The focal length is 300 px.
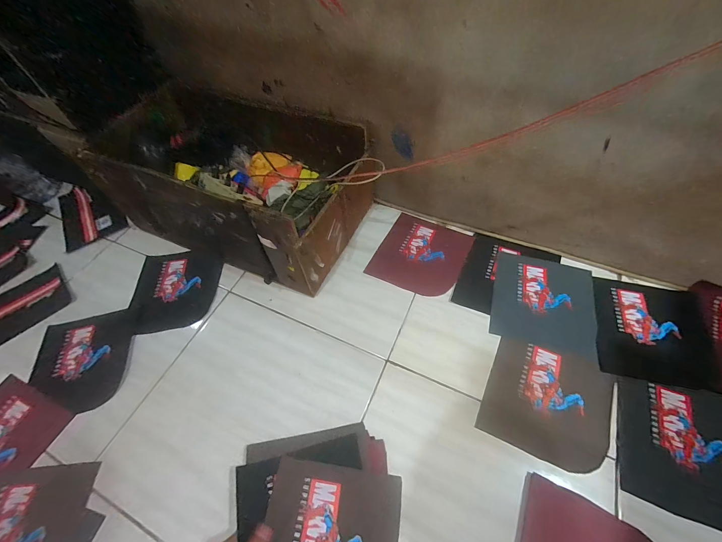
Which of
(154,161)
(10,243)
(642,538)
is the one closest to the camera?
(642,538)

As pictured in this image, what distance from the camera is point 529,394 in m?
0.553

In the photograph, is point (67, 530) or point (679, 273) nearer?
point (67, 530)

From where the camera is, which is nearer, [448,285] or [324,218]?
[324,218]

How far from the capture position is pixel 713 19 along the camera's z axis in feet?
1.236

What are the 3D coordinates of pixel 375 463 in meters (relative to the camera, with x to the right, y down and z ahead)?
(0.023, 0.322, 0.506)

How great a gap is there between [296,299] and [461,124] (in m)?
0.504

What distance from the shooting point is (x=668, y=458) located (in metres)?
0.489

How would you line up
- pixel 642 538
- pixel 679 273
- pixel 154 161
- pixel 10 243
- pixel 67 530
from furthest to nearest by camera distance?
pixel 10 243 → pixel 154 161 → pixel 679 273 → pixel 67 530 → pixel 642 538

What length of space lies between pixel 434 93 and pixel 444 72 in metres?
0.041

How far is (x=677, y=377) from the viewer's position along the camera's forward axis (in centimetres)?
55.1

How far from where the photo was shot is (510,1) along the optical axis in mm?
449

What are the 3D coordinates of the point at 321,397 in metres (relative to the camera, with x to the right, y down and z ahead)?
(-0.077, 0.242, 0.580)

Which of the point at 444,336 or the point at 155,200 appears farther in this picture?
the point at 155,200

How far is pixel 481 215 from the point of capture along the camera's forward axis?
73.7 centimetres

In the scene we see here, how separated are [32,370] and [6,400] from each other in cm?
6.2

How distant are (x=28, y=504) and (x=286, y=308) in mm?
526

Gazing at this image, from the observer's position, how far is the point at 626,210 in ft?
1.906

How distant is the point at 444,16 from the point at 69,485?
3.274 feet

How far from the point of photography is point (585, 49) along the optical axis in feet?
1.515

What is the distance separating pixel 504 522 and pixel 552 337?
337mm

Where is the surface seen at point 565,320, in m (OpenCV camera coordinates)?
(0.424, 0.103, 0.629)

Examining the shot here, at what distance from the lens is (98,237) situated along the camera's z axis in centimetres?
85.3
